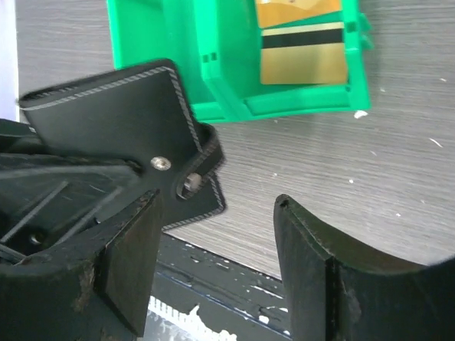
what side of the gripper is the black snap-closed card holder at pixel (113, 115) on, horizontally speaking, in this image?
left

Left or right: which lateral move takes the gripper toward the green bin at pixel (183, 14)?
left

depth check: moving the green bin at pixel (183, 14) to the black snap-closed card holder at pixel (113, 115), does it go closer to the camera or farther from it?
closer

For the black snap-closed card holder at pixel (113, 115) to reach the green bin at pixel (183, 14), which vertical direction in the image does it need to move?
up

